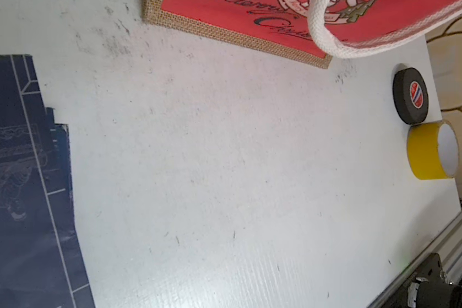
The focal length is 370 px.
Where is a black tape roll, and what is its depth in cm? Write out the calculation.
Location: (412, 96)
Edges: (404, 69), (416, 124)
Apparent span = sqrt((416 - 404)^2 + (124 - 69)^2) = 56 px
Actual span: about 8.6 cm
Depth = focal length * actual span / apparent span = 370 * 8.6 / 56 = 56.8 cm
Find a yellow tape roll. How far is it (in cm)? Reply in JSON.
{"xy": [431, 159], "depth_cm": 57.6}
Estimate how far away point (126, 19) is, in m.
0.309
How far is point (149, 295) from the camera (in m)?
0.295
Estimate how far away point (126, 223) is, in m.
0.289
